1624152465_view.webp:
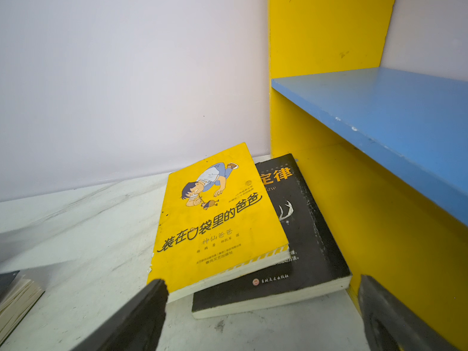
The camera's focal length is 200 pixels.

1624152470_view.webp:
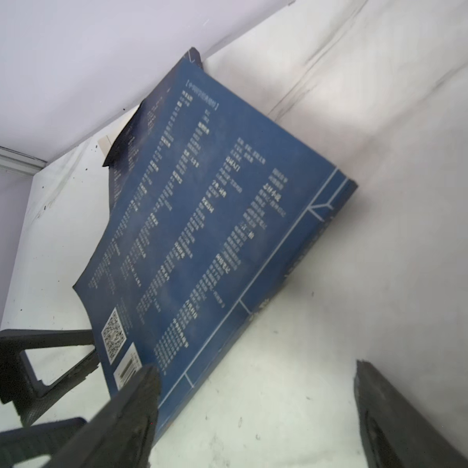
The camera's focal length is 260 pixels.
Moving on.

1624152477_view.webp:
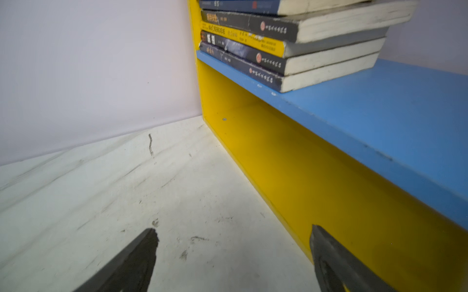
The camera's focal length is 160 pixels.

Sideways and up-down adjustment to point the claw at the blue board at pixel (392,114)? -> Right by 120 mm, up by 50 mm
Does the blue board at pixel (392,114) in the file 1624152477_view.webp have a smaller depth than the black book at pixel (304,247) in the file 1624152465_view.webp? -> Yep
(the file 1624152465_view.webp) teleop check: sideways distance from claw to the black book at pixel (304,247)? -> Right by 49 mm
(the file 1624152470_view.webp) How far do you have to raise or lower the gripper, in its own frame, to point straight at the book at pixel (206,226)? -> Up by 25 mm
